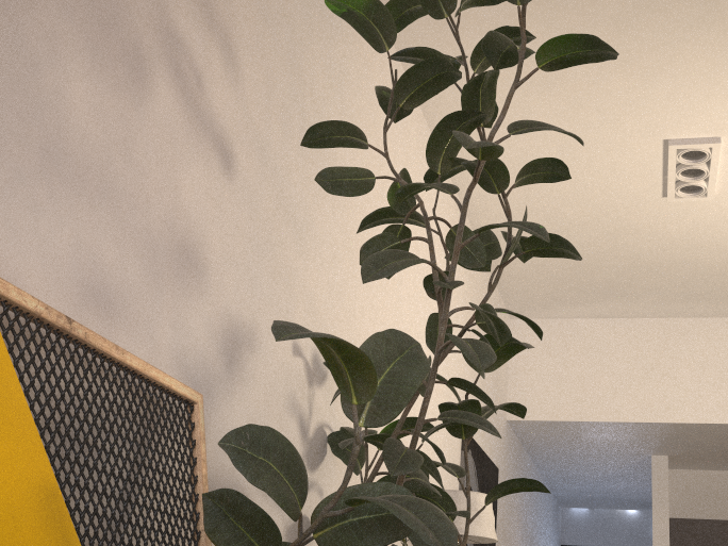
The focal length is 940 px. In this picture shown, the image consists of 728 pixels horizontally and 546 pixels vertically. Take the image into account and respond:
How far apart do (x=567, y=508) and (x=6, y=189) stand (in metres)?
10.5

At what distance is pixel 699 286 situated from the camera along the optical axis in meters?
6.44

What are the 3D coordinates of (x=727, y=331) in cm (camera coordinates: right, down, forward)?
(274, 44, 691)

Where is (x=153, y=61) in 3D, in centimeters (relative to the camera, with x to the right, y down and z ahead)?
(-47, -48, 218)

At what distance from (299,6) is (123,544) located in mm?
1905

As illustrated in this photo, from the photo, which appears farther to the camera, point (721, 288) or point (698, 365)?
point (698, 365)

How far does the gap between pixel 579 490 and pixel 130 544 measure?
881 centimetres

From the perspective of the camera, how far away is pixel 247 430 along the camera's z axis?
1.52 metres

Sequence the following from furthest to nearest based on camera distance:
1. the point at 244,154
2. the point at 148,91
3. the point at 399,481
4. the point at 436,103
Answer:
the point at 436,103
the point at 244,154
the point at 148,91
the point at 399,481

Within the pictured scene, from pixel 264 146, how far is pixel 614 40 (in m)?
1.91

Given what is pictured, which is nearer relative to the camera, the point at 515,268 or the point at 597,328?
the point at 515,268

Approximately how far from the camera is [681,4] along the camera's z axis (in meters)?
3.71

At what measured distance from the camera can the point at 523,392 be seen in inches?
283

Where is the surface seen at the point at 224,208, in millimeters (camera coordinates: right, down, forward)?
(-365, -169, 2509)

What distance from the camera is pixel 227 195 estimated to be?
253 centimetres

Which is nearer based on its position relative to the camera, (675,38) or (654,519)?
(675,38)

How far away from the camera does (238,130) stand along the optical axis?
261cm

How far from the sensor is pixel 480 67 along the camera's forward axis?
2789mm

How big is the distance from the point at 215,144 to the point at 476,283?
3.73m

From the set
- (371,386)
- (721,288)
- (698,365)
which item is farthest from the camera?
(698,365)

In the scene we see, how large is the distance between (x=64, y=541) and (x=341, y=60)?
90.3 inches

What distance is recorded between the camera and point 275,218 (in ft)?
9.31

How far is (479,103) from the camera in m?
2.65
